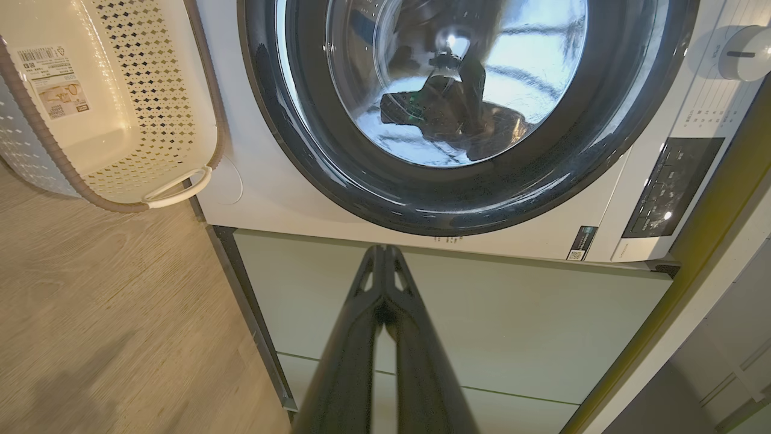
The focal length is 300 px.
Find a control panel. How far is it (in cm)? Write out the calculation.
Location: (672, 186)
Edges: (643, 237), (696, 138)
Size in the image = √((696 - 643)² + (237 - 138)²) = 112 px
Physical size ≈ 14.2 cm
Depth = focal length · physical size / size in the image = 300 · 14.2 / 112 = 38.0 cm
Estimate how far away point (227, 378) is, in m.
0.716
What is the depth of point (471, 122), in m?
0.380
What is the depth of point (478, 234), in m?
0.449
